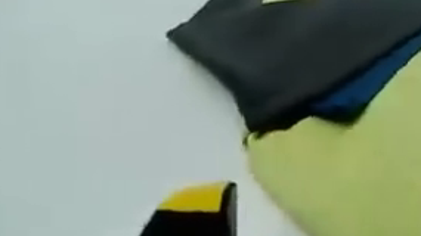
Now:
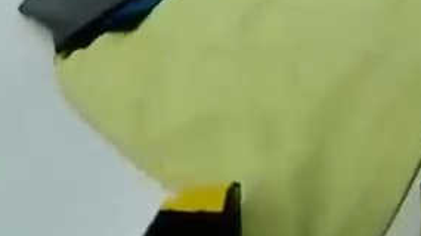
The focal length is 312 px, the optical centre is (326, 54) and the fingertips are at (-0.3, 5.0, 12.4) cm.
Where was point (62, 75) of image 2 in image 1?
[257, 160]
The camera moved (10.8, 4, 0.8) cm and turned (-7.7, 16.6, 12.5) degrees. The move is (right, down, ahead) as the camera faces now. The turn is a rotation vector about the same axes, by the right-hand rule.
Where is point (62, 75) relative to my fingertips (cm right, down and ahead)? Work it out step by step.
Same point in image 1: (257, 160)
Lens distortion: too large to triangulate
Depth ≈ 16.5 cm
Right of the camera ≈ -19.2 cm
Down from the camera ≈ 1.6 cm
From the fingertips = (right, down, depth) - fingertips = (-19.2, 1.6, 16.5) - (-0.3, 5.0, 12.4) = (-18.9, -3.4, 4.1) cm
Between the fingers? no
